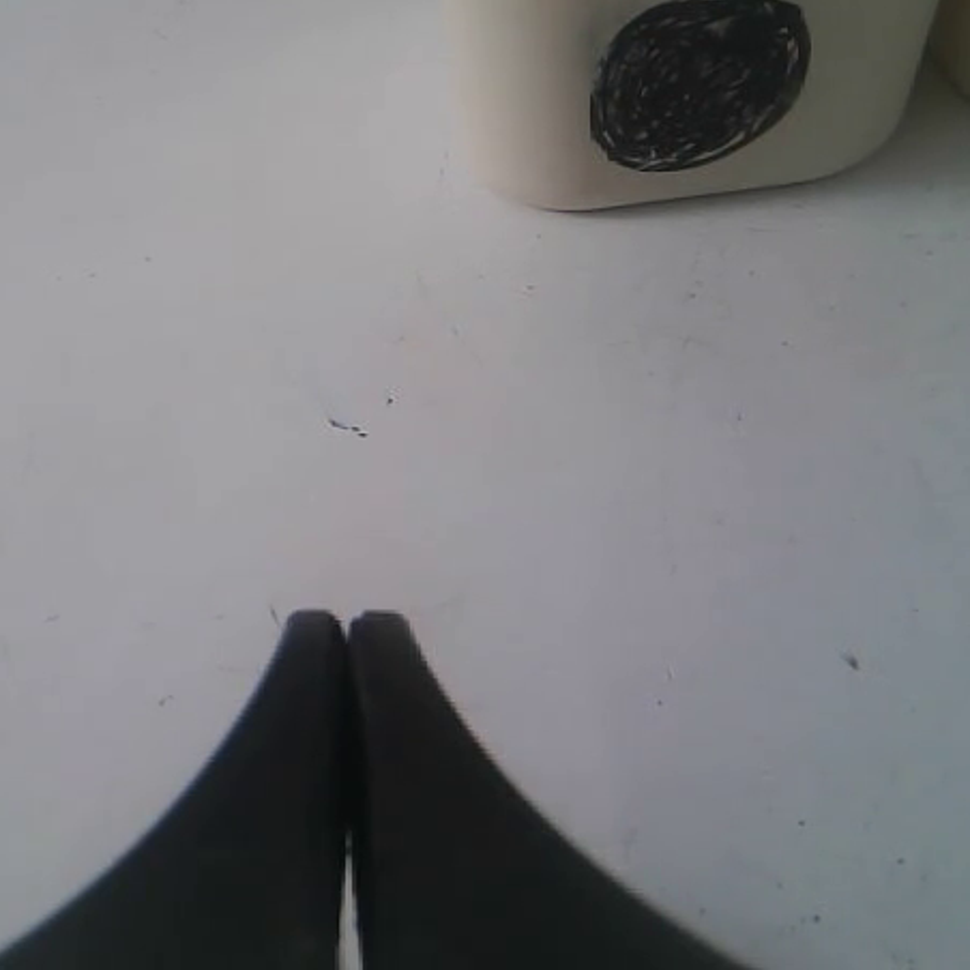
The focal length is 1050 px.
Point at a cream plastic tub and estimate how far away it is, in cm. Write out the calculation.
Position in the image: (732, 69)
Endpoints: (458, 75), (915, 75)
Size in pixels = 915 − 458 = 457 px
Actual size ≈ 14.6 cm
Distance from the camera = focal length × actual size ÷ size in pixels = 1050 × 14.6 ÷ 457 = 33.5 cm
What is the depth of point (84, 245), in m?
0.414
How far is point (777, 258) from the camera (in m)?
0.345
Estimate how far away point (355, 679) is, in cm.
9.8
